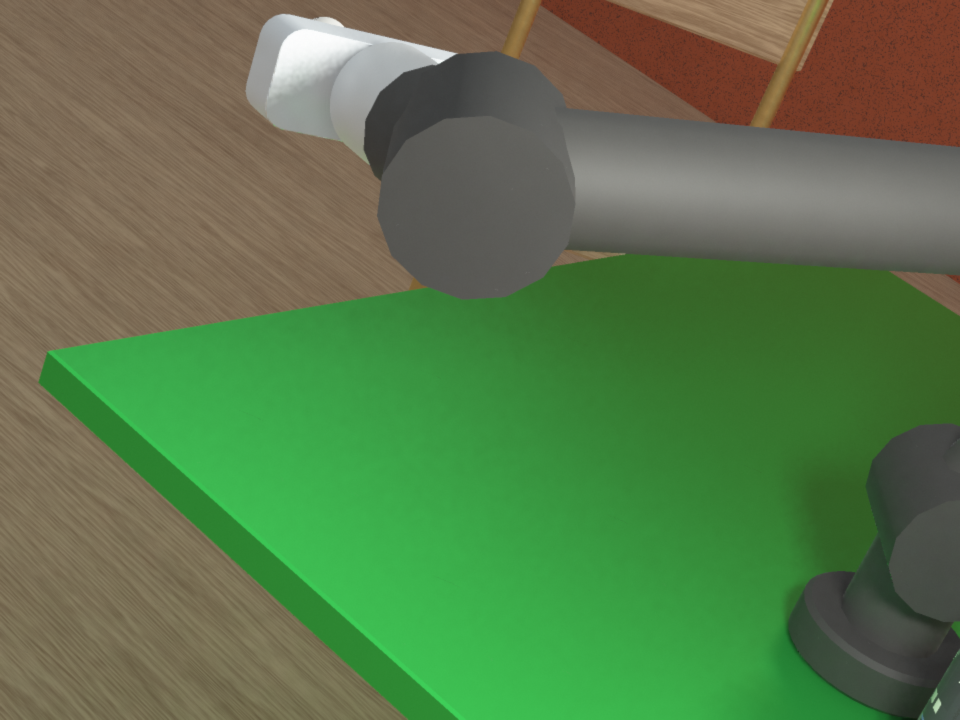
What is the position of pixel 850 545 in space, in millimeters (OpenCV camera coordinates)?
(296, 148, 1480)

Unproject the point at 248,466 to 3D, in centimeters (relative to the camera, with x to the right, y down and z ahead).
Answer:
(-15.7, 7.2, 126.0)

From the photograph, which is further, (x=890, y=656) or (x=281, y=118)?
(x=890, y=656)

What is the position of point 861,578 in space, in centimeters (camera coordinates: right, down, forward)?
(26.6, 15.3, 129.6)

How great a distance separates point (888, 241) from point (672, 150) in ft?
0.48

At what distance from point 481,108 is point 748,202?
167mm

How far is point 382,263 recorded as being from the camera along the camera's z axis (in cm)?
321.8

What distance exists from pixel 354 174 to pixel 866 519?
2124 mm

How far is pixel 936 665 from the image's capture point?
1.29m

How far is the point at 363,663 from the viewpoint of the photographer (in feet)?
3.77

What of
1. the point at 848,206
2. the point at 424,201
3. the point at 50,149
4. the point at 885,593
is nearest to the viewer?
the point at 424,201

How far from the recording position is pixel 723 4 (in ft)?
8.64

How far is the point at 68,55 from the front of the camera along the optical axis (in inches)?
138.70

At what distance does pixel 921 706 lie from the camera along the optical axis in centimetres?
127.7

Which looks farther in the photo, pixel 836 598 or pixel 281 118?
pixel 836 598

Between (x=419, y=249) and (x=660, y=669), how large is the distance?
0.43 meters

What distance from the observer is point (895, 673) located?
126.3 cm

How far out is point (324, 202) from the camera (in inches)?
132.14

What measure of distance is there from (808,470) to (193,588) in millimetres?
913

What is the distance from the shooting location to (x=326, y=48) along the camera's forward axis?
103.4 centimetres

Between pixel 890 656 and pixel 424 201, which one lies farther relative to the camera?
pixel 890 656

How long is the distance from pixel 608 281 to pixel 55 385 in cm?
64.2

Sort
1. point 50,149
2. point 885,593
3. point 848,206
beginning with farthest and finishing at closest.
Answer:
point 50,149 > point 885,593 > point 848,206
